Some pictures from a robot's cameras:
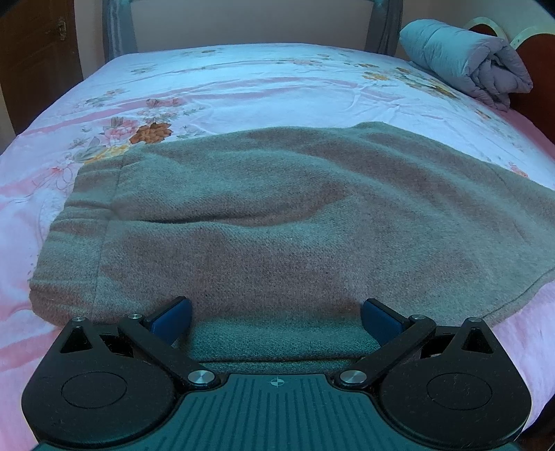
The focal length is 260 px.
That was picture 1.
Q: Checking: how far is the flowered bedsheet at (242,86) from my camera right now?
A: 40.7cm.
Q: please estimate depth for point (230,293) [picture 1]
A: 13.4cm.
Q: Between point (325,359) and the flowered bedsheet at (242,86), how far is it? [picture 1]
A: 45.2cm.
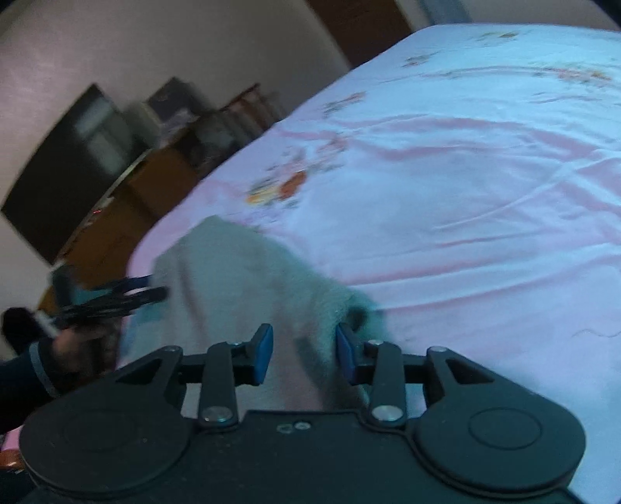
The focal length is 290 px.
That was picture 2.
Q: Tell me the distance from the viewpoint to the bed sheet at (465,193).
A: 22.1cm.
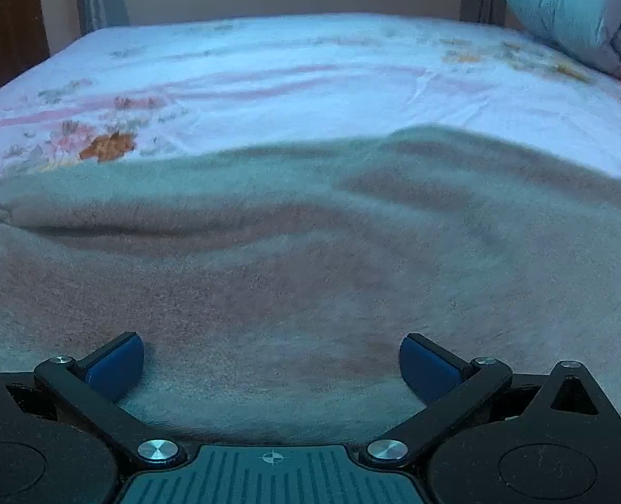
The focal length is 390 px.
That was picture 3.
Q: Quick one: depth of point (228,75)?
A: 47.3cm.
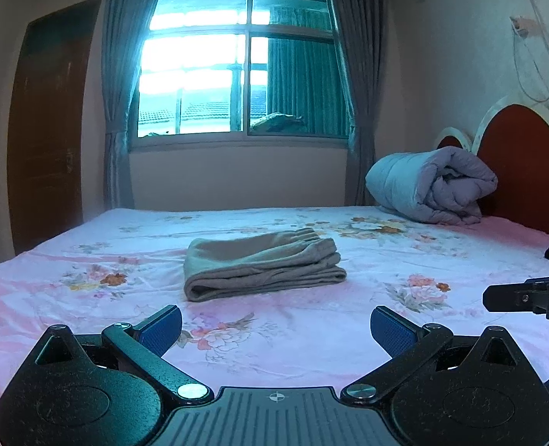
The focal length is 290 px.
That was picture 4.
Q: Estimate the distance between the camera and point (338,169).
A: 206.8cm.
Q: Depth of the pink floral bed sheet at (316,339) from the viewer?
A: 34.1cm.
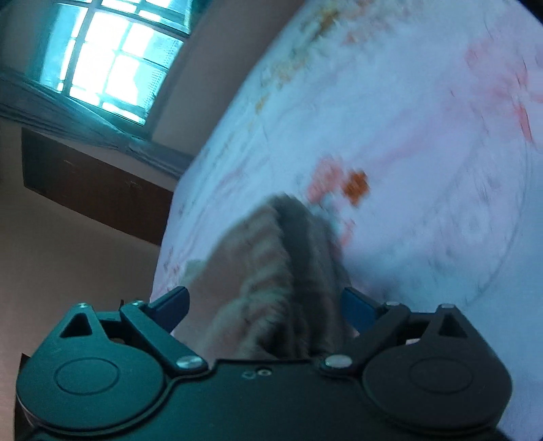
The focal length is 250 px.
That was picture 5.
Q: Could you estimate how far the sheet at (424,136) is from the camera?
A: 16.1cm.
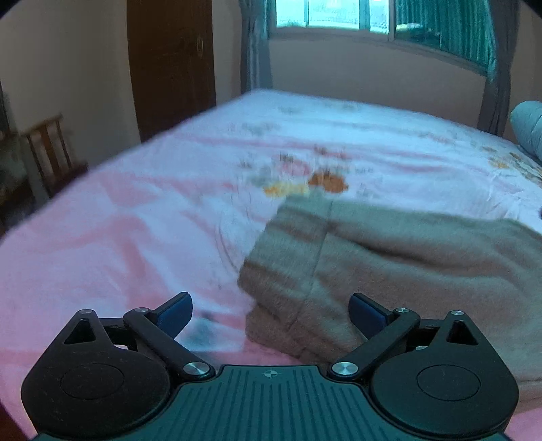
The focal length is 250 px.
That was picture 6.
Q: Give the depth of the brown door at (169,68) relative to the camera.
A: 151.5cm.
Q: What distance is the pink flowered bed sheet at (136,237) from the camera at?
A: 23.2cm.
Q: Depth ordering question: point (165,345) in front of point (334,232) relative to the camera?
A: Yes.
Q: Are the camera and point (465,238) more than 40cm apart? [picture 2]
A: No.
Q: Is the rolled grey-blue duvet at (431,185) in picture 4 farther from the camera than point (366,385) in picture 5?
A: Yes.
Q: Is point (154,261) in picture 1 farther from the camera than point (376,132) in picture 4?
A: No.
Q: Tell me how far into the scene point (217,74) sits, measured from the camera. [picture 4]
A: 197.2cm.
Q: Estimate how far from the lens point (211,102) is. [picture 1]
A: 35.6cm.
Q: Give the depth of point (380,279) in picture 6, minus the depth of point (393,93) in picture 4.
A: -187.1cm.
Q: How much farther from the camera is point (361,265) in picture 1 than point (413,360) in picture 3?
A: 2.6cm.
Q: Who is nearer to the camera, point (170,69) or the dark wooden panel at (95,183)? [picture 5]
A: Point (170,69).
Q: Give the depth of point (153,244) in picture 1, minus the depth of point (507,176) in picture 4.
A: -88.7cm.
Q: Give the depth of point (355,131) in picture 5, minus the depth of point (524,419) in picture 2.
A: 19.5cm.
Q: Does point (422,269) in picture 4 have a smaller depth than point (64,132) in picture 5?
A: Yes.
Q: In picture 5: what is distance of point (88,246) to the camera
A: 220.5cm.
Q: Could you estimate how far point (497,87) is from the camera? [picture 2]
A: 29.7cm.
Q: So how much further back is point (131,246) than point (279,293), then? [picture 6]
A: 7.8cm.
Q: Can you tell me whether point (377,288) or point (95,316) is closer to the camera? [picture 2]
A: Point (377,288).
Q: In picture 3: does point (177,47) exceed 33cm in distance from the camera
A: Yes.
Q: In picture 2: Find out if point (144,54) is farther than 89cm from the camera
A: Yes.
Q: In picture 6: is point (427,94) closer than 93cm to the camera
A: No.
